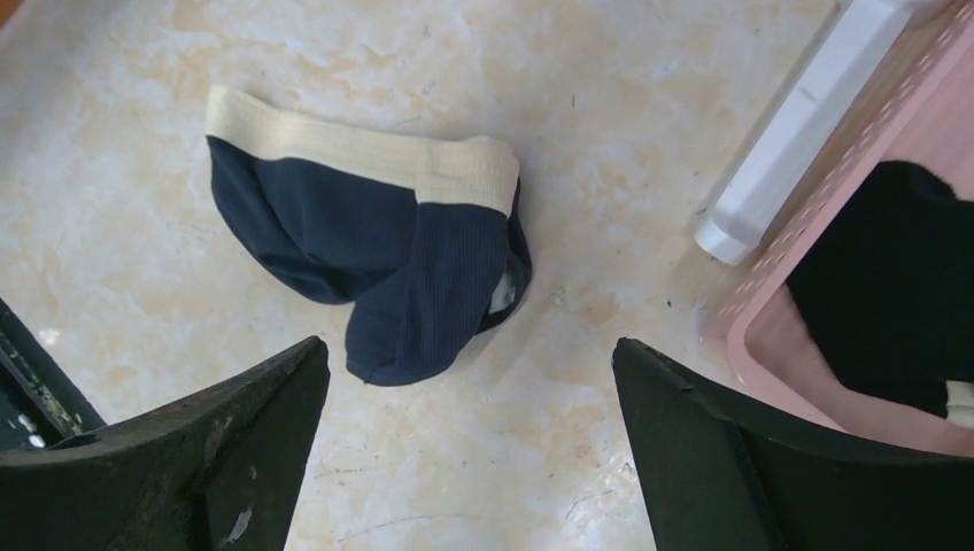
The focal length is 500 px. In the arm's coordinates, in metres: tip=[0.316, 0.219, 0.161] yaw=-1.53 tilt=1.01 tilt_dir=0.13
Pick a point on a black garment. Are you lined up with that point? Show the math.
Black garment: pixel (895, 287)
Going straight down, the gripper lands at: (514, 346)
Offset right in the image ≈ 0.174 m
Offset up in the image ≈ 0.026 m
Image right, in the arm's axes = (cos(yaw), sin(yaw)) = (cos(-1.53), sin(-1.53)) = (0.041, -0.999)
Image up, in the arm's axes = (-sin(yaw), cos(yaw)) = (0.999, 0.041)
Move = offset right × image right + offset up × image up = 0.174 × (0.041, -0.999) + 0.026 × (0.999, 0.041) = (0.033, -0.173) m
Target = tip + move = (0.316, 0.219) + (0.033, -0.173) = (0.349, 0.046) m
Distance to move = √(0.033² + (-0.173)²) = 0.176 m
Lined up (within 0.02 m)? 0.176 ≥ 0.02, so no
